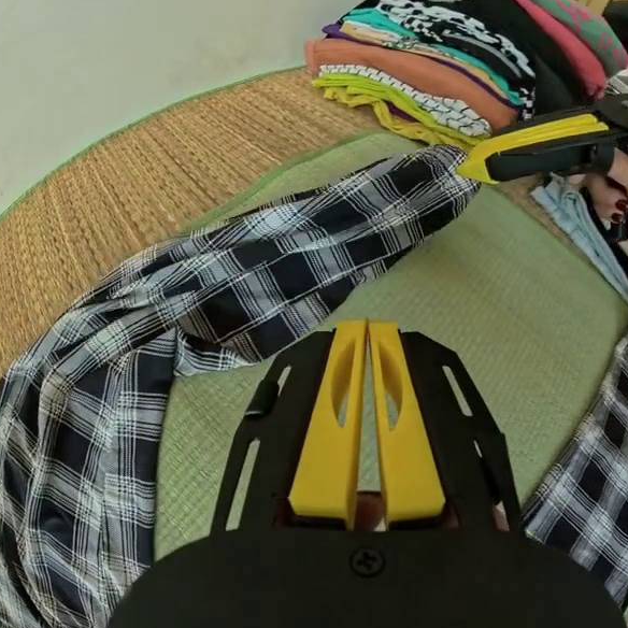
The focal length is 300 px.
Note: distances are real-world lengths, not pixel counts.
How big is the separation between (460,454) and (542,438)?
0.927ft

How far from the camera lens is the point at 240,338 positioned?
27.3cm

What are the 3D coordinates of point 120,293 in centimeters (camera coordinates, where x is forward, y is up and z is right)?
(28.3, 2.3, -20.1)

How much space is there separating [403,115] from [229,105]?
1.005 feet

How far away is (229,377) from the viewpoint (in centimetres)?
26.1

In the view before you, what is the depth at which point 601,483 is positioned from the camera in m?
0.205

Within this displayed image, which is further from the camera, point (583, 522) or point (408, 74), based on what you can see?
point (408, 74)

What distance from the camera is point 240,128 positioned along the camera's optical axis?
43.2 centimetres

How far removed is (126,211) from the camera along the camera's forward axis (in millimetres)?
349

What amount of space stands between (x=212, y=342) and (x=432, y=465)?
0.781 feet

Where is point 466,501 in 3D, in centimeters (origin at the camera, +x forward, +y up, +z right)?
(5.4, -4.2, 3.3)

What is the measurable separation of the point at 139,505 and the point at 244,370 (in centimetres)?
15.3

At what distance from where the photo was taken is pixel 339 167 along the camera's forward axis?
39.4 centimetres

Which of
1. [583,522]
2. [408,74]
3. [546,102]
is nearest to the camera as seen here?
[583,522]

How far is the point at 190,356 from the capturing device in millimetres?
257

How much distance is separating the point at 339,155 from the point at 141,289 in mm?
316

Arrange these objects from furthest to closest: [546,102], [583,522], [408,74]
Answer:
[408,74]
[546,102]
[583,522]

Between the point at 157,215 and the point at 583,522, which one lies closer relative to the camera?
the point at 583,522

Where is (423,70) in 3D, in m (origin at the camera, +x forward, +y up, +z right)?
(0.380, 0.403, 0.156)

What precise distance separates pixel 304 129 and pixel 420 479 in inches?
20.31

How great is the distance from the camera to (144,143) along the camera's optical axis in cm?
40.9

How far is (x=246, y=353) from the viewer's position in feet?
0.883

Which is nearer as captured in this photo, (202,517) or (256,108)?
(202,517)
